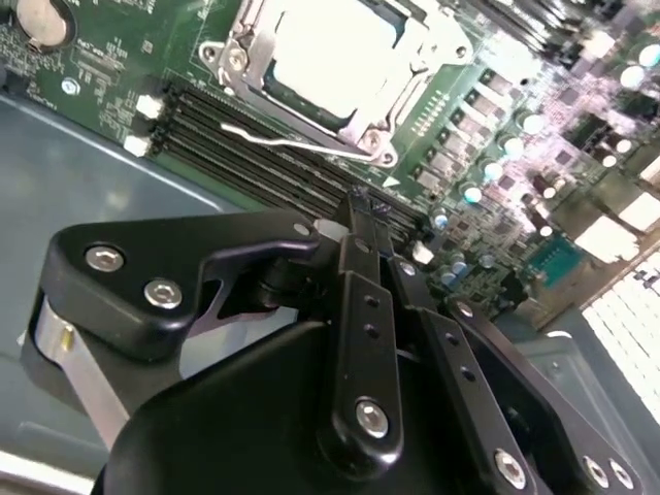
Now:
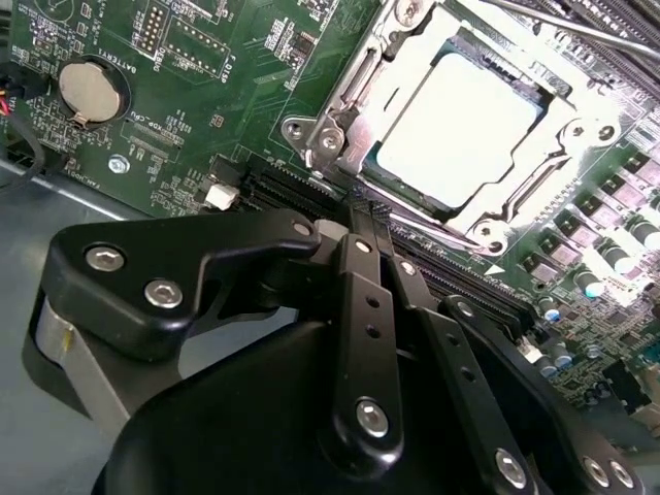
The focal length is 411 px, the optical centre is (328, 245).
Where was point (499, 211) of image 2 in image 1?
[384, 123]
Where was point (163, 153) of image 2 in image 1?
[106, 76]
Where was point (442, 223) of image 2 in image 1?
[336, 134]
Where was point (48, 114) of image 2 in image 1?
[11, 43]
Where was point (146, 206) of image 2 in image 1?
[96, 125]
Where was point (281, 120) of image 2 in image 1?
[198, 45]
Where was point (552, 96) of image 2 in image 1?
[407, 17]
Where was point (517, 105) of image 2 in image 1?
[379, 26]
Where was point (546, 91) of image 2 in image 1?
[402, 14]
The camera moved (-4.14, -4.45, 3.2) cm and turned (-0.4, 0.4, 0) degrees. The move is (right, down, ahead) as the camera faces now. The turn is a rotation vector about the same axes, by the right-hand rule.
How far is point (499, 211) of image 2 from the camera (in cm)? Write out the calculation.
Same point in image 1: (384, 123)
Lens distortion: small
With the camera's turn undone = (384, 123) rotated by (0.4, -0.4, 0) degrees = (381, 120)
Parallax in x = 381 - 499 = -118 px
Pixels from centre = 381 - 328 = 53 px
Depth = (focal length * move right - pixels from centre * move ahead) / parallax = (411 * (-4.14) - 53 * 3.2) / (-118) = (-1701.54 - 169.6) / (-118) = -1871.14 / (-118) = 15.9 cm
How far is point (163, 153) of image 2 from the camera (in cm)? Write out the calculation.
Same point in image 1: (106, 76)
Lens distortion: small
With the camera's turn undone = (106, 76) rotated by (0.4, -0.4, 0) degrees = (102, 72)
Parallax in y = 72 - 153 = -81 px
Pixels from centre = 72 - 245 = -173 px
Depth = (focal length * move down - pixels from centre * move ahead) / parallax = (411 * (-4.45) - (-173) * 3.2) / (-81) = (-1828.95 - (-553.6)) / (-81) = -1275.35 / (-81) = 15.7 cm
